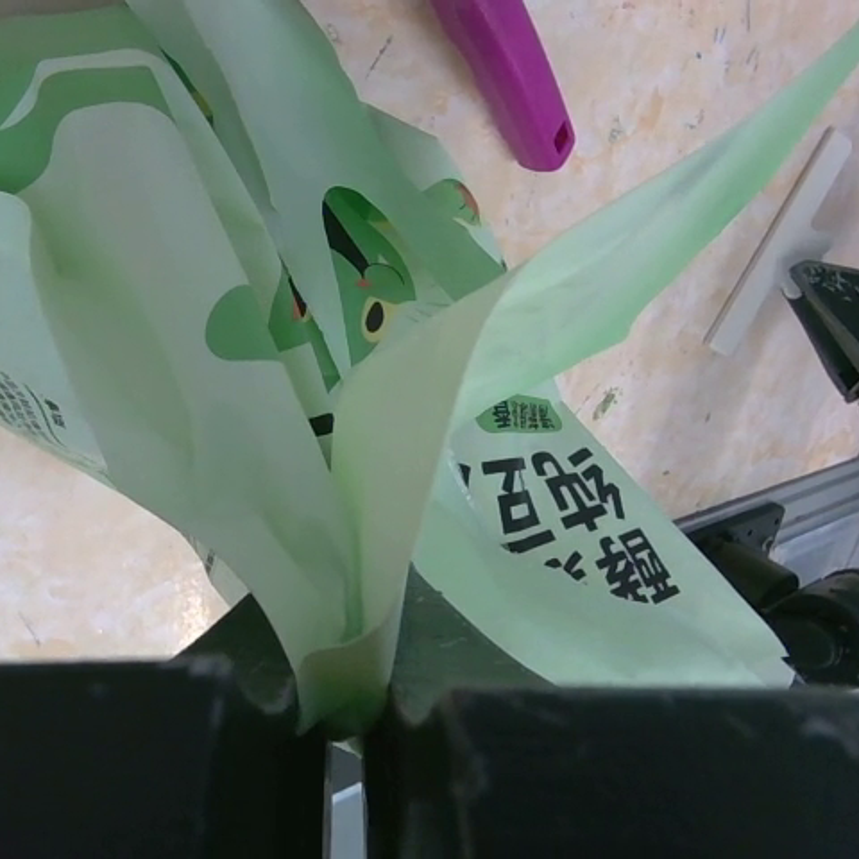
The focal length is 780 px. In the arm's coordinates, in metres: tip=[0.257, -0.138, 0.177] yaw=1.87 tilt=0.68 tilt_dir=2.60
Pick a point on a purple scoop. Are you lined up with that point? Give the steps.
Purple scoop: at (539, 117)
Going straight down, the gripper lands at: (107, 315)
Error right in the picture ≈ 0.174 m
Error up in the picture ≈ 0.065 m
Picture right, in the arm's axes = (cos(yaw), sin(yaw)) = (cos(1.87), sin(1.87)) = (-0.295, 0.956)
Picture up, in the arm's axes = (-sin(yaw), cos(yaw)) = (-0.956, -0.295)
Move = error right × picture right + error up × picture up = 0.174 × (-0.295, 0.956) + 0.065 × (-0.956, -0.295) = (-0.113, 0.147) m
Goal = tip + move = (0.257, -0.138) + (-0.113, 0.147) = (0.144, 0.009) m
Distance to move = √((-0.113)² + 0.147²) = 0.185 m
Lined up (within 0.02 m)? 0.185 ≥ 0.02, so no
